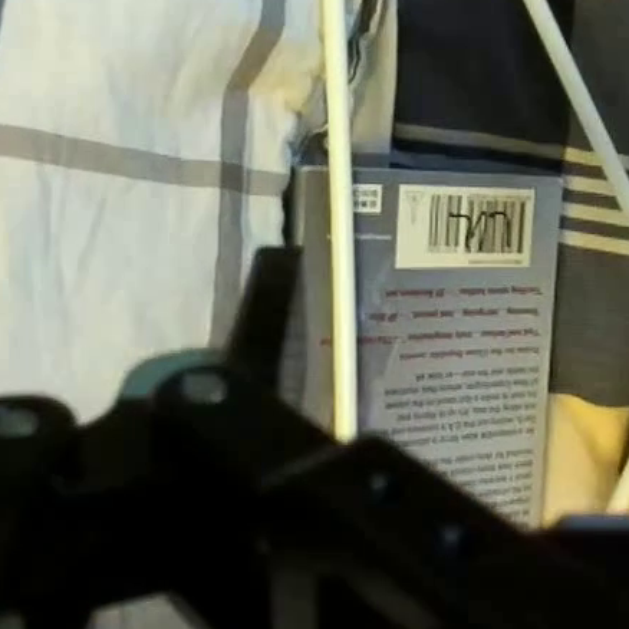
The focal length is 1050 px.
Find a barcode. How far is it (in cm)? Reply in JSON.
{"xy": [463, 227], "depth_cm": 37.2}
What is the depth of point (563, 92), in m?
0.401
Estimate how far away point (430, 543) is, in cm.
8.5
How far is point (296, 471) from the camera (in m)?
0.094
